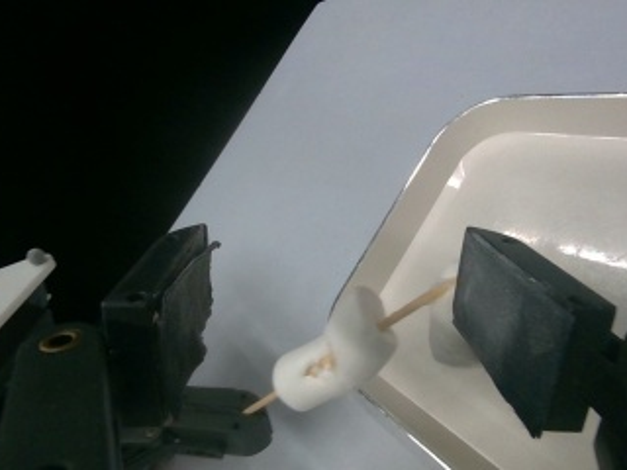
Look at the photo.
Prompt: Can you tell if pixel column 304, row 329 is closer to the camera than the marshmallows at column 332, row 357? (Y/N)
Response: N

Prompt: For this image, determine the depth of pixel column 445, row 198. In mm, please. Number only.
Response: 222

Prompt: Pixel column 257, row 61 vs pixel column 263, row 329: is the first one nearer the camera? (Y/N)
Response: N

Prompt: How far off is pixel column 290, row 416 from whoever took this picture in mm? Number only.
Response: 223

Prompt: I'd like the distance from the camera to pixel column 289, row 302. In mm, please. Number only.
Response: 269

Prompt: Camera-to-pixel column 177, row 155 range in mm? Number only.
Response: 1014

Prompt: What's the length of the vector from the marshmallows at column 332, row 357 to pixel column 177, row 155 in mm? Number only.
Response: 965

